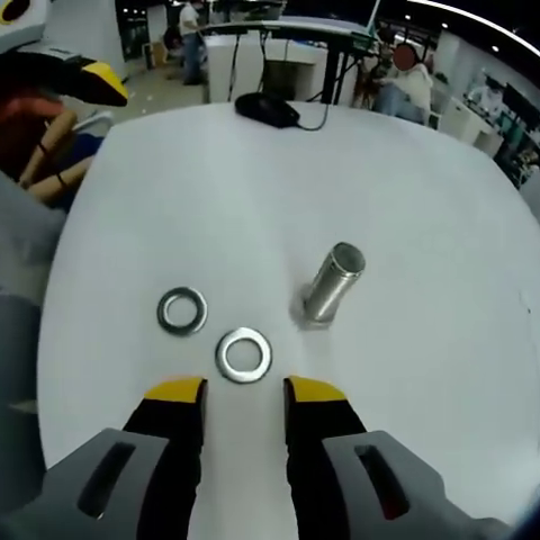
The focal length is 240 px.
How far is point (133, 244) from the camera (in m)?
0.194
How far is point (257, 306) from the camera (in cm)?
16.3
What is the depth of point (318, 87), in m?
1.385
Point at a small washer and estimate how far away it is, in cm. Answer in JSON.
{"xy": [243, 334], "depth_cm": 15.2}
